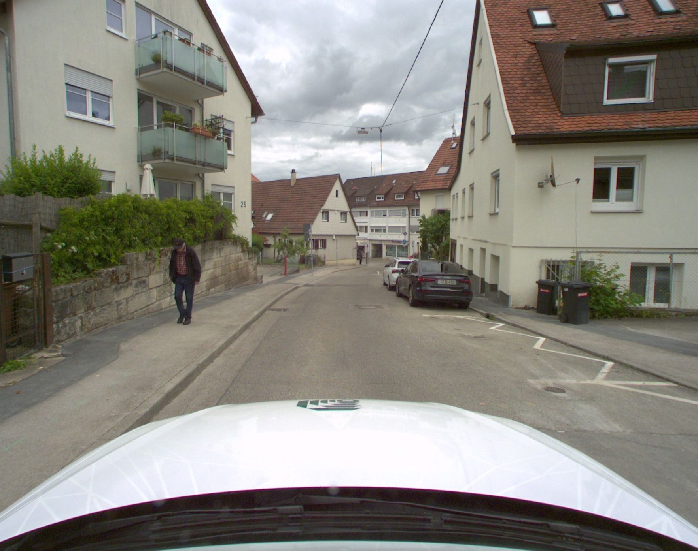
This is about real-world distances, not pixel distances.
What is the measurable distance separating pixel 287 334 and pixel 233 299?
513 centimetres

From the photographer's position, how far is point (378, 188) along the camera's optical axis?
229ft

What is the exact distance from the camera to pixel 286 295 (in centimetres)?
1478

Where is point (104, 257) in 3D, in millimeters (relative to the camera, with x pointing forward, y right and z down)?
(6924, -4625, -340)

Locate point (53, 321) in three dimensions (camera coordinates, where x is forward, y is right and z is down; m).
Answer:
(5.13, -4.15, 0.64)

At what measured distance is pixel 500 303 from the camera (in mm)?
12357

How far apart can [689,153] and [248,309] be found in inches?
478

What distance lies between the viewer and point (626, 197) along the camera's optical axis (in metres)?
11.0

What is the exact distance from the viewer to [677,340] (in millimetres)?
7093

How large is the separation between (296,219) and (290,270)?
49.2ft

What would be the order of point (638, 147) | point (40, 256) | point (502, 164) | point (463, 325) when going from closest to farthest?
point (40, 256) → point (463, 325) → point (638, 147) → point (502, 164)

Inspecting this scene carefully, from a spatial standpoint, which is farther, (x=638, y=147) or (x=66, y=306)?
(x=638, y=147)

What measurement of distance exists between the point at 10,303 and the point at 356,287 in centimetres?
1437

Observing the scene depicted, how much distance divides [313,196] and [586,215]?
33.5 metres

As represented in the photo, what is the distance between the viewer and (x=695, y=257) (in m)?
10.8

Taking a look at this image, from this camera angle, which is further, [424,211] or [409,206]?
[409,206]

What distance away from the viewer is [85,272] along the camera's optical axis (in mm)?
6344

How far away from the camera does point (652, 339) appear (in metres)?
7.15

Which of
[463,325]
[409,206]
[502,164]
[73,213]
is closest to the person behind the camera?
[73,213]

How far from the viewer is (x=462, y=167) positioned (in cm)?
2017

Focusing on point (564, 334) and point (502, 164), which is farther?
point (502, 164)

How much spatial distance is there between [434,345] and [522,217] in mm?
6335

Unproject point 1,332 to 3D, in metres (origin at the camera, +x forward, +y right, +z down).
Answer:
(4.80, -4.60, 0.74)
